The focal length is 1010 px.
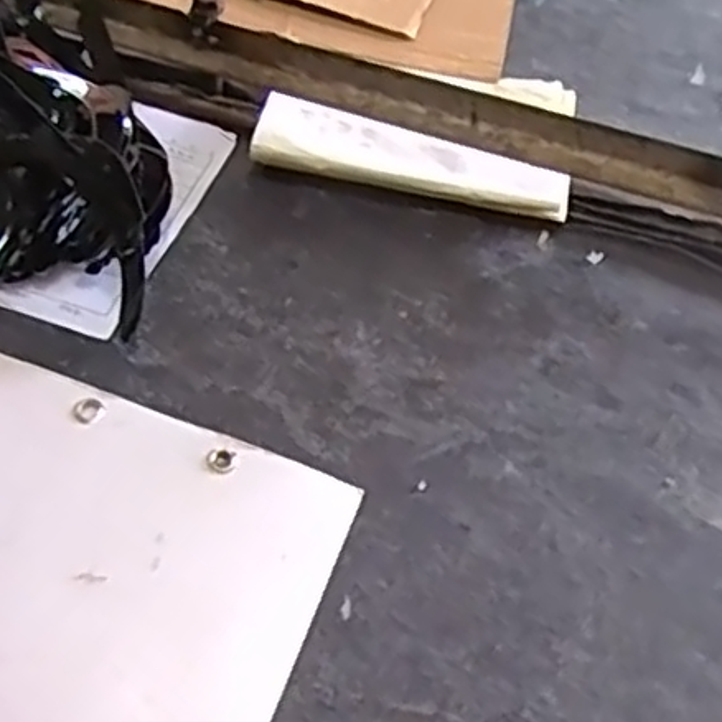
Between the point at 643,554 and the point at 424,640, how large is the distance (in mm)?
124

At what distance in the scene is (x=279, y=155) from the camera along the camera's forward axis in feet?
2.211

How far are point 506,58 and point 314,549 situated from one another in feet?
1.549

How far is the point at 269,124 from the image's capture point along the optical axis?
683 mm

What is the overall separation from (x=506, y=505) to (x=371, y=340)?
0.128 m

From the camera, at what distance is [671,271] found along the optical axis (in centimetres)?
67.8

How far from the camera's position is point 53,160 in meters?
0.592

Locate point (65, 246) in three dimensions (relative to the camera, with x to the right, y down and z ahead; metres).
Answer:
(-0.181, -0.070, 0.597)

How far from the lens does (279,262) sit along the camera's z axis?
0.643 m

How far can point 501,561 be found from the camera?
0.519m

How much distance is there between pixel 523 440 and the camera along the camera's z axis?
1.864ft

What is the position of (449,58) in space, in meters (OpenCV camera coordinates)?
(0.070, -0.241, 0.793)

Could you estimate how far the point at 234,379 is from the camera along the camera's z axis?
1.886ft

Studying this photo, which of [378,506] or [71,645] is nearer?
[71,645]

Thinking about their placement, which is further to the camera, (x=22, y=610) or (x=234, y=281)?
(x=234, y=281)

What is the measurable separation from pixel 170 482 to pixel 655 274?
0.349 meters

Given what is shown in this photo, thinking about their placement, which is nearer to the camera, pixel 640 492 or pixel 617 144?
pixel 640 492

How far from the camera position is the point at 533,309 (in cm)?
63.6

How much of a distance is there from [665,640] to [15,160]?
1.495ft

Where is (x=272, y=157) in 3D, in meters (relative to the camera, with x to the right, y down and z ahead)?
(-0.060, -0.139, 0.674)

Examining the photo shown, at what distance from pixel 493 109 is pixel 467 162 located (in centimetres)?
4.3

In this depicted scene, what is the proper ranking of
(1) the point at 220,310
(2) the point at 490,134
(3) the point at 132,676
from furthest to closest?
(2) the point at 490,134 > (1) the point at 220,310 > (3) the point at 132,676

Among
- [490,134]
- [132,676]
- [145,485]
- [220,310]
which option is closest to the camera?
[132,676]
